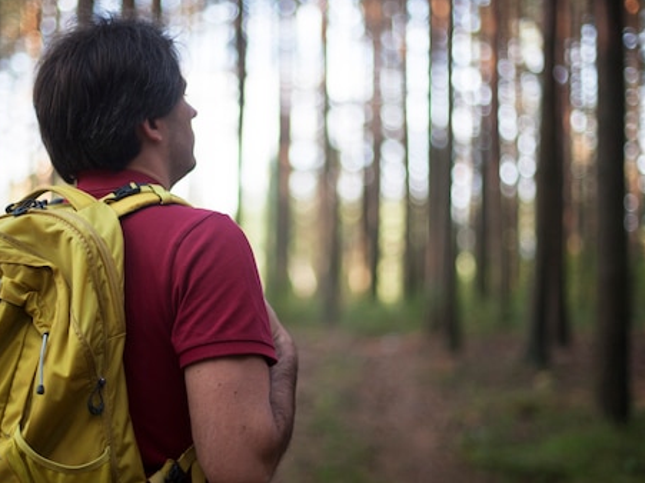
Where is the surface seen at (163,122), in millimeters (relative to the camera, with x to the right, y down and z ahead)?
(-393, -295, 1702)

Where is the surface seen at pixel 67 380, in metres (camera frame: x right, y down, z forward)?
(-0.51, 0.28, 1.37)

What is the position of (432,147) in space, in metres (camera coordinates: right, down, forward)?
(2.92, -2.50, 18.87)

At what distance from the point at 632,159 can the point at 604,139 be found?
18.7m

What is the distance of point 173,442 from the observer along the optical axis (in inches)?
60.8

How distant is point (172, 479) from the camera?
1501 mm

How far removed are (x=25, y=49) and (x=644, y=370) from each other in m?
19.6

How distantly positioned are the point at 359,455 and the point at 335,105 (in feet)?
73.3

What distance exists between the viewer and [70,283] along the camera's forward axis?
56.6 inches

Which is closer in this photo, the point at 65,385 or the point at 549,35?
the point at 65,385

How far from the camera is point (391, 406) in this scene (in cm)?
1192

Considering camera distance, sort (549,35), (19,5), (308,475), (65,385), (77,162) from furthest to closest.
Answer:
(19,5), (549,35), (308,475), (77,162), (65,385)

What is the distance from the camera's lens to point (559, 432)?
31.1 feet

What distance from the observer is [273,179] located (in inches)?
1687

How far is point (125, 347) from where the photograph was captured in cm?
149

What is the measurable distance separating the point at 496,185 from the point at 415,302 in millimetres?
5808

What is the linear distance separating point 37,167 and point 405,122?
40.5 feet

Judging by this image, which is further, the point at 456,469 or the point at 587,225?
the point at 587,225

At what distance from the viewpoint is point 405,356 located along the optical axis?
16.0 meters

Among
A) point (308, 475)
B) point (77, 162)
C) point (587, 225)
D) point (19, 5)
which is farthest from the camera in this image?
point (587, 225)

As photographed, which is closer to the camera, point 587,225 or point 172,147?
point 172,147

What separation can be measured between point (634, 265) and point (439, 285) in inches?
306

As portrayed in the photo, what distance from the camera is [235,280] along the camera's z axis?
4.72 feet
